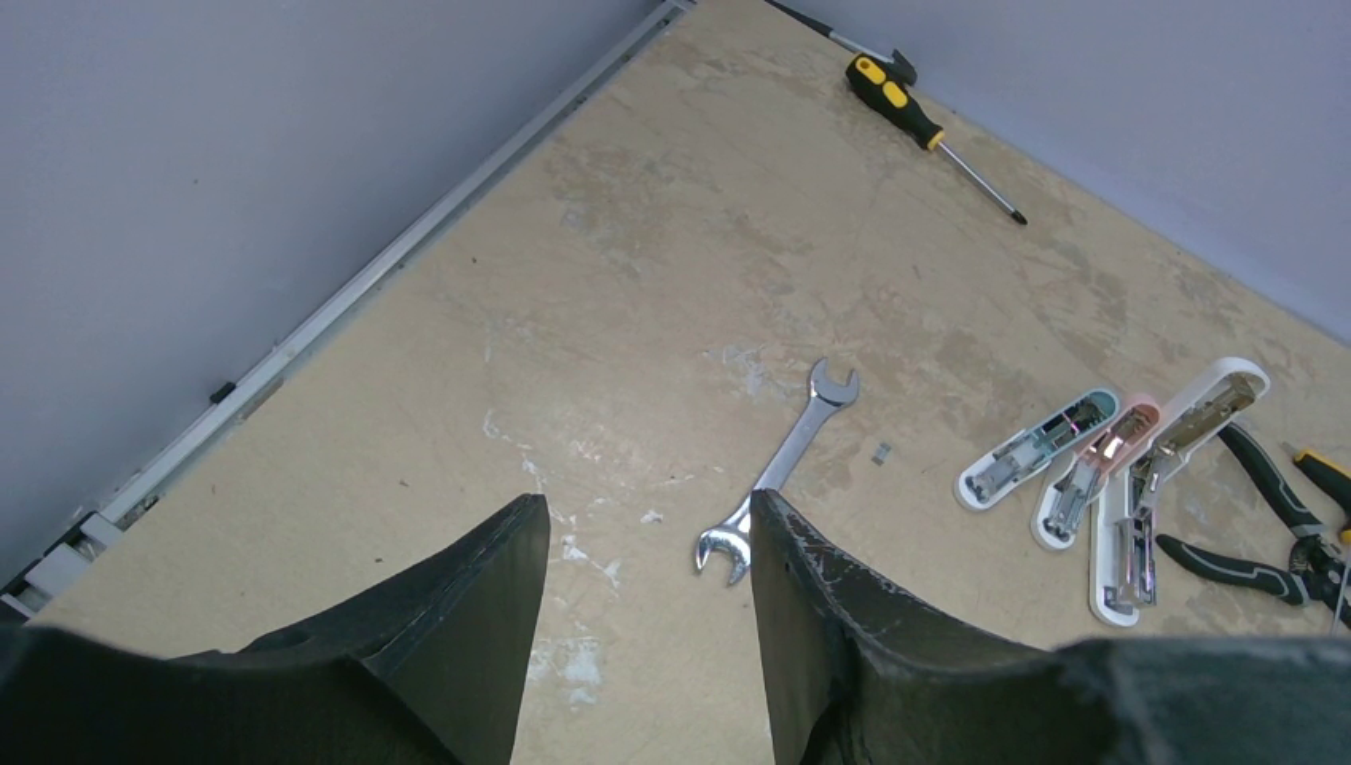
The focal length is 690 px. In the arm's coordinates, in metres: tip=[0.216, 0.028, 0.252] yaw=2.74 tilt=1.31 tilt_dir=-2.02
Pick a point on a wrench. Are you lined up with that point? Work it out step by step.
Wrench: at (832, 397)
Spot straight below the gripper: (582, 642)
Offset right in the picture ≈ 0.152 m
Offset up in the picture ≈ 0.155 m
Picture right, in the arm's axes = (cos(yaw), sin(yaw)) = (cos(2.74), sin(2.74)) = (-0.920, 0.391)
Picture up, in the arm's axes = (-sin(yaw), cos(yaw)) = (-0.391, -0.920)
Move = offset right · picture right + offset up · picture up = 0.152 · (-0.920, 0.391) + 0.155 · (-0.391, -0.920) = (-0.200, -0.083) m
Target = tip + move = (0.216, 0.028) + (-0.200, -0.083) = (0.016, -0.055) m
Distance to move = √((-0.200)² + (-0.083)²) = 0.217 m
Lined up (within 0.02 m)? 0.217 ≥ 0.02, so no
